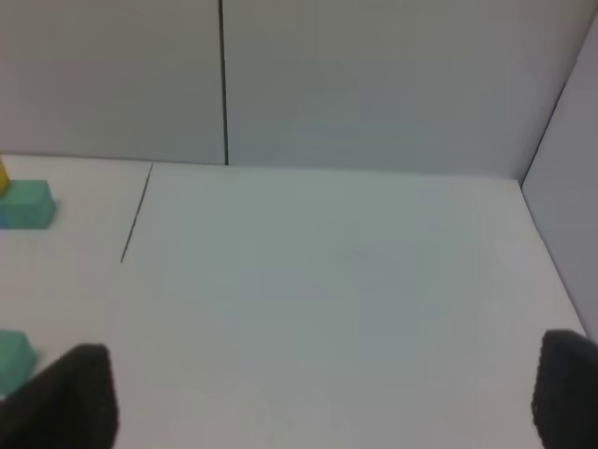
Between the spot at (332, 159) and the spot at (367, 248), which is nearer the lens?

spot at (367, 248)

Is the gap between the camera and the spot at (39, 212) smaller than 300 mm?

No.

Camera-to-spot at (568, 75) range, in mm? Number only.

653

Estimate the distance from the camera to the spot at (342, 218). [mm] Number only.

678

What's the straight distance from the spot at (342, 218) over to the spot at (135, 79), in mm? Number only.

295

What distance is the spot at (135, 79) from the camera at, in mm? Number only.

669

